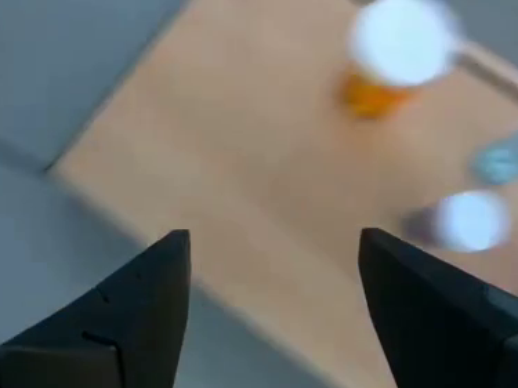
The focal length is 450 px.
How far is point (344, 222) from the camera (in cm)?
25.6
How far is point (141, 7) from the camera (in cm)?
33.4
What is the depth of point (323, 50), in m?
0.275
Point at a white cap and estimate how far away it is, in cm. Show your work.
Location: (406, 32)
Edges: (351, 39), (459, 39)
Apparent size = 459 - 351 = 108 px
Real size ≈ 4.8 cm
Depth = focal length * real size / apparent size = 450 * 4.8 / 108 = 20.0 cm
